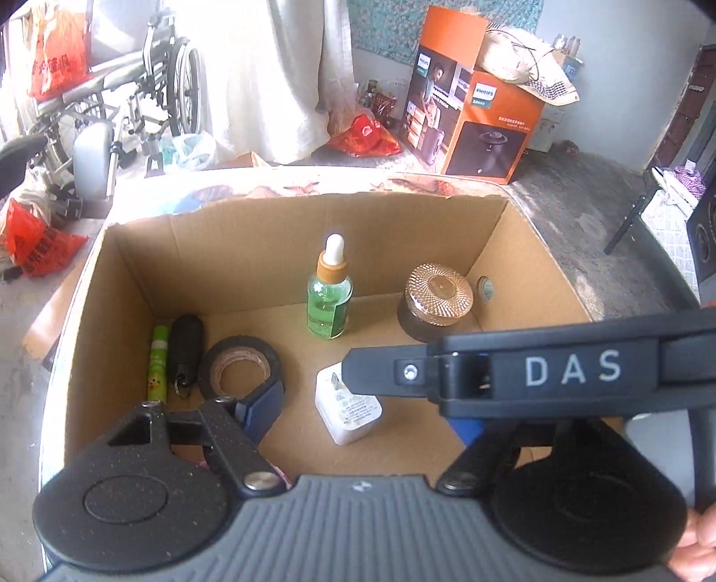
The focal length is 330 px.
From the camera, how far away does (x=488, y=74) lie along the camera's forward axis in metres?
0.959

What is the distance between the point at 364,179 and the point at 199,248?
29.8 centimetres

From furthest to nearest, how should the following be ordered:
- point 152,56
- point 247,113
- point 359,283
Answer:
point 247,113
point 152,56
point 359,283

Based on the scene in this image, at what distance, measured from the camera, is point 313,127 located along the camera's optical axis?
1150mm

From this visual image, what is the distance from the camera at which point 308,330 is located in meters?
0.300

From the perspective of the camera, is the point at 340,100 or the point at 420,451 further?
the point at 340,100

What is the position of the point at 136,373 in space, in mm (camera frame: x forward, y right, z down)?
(215, -174, 53)

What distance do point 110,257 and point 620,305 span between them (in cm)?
161.3

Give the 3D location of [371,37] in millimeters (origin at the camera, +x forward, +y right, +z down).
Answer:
(1344, 60, -1411)

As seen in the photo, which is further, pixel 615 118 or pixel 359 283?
pixel 615 118

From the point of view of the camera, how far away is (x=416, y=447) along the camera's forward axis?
251 millimetres

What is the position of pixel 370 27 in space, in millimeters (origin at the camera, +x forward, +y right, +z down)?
(1293, 55, -1444)

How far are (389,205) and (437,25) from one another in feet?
4.489

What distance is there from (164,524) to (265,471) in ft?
0.088

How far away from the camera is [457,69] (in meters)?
1.021

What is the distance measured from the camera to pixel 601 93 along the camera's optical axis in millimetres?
1694

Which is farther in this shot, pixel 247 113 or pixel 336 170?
pixel 247 113

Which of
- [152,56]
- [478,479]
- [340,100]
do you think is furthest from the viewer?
[340,100]

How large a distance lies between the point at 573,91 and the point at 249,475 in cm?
158.5

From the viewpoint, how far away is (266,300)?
0.299 metres

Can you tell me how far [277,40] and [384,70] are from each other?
3.093 ft

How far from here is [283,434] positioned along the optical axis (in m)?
0.244

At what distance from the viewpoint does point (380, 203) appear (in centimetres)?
24.8
